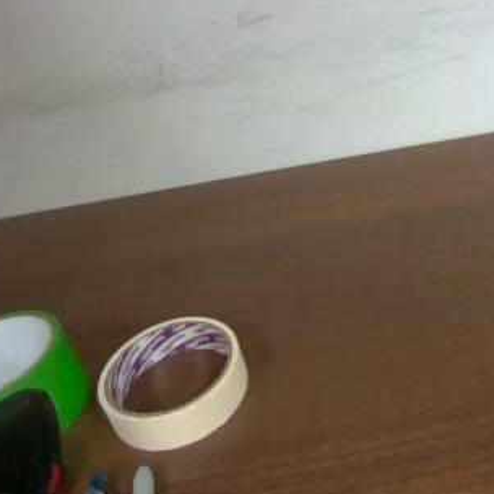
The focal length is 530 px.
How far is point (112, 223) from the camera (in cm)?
58.1
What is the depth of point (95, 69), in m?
0.563
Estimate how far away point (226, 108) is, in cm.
58.9
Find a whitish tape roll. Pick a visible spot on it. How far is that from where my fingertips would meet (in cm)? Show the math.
Where the fingertips would meet: at (312, 414), depth ≈ 9.5 cm
Whitish tape roll: at (164, 429), depth ≈ 29.8 cm
Ahead = object depth − fingertip depth = 29.8 − 9.5 = 20.3 cm
Right of the fingertips ≈ -8.6 cm
Down from the fingertips ≈ 8.1 cm
Distance = √(ahead² + right² + down²) = √(20.3² + (-8.6)² + 8.1²) = 23.5 cm
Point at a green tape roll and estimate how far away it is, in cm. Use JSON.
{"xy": [10, 356], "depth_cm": 36.0}
